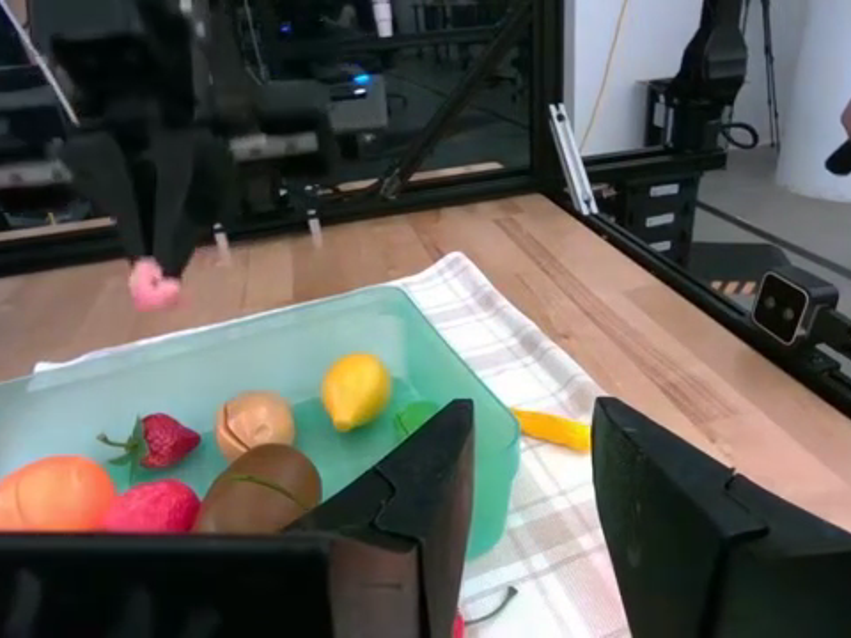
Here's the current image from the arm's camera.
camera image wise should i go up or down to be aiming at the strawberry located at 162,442 down
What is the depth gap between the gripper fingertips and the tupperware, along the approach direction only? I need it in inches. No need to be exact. 7 inches
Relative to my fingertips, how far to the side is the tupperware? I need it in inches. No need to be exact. left by 10 inches
